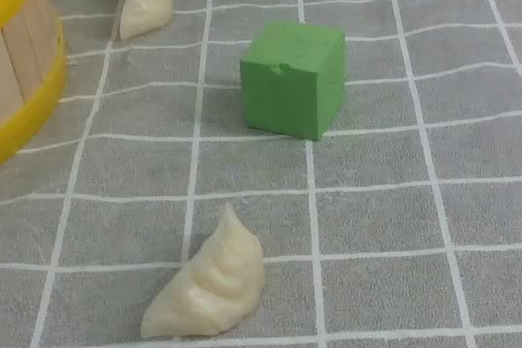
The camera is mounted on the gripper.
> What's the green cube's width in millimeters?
Probably around 45 mm.
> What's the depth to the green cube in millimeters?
Its depth is about 360 mm.
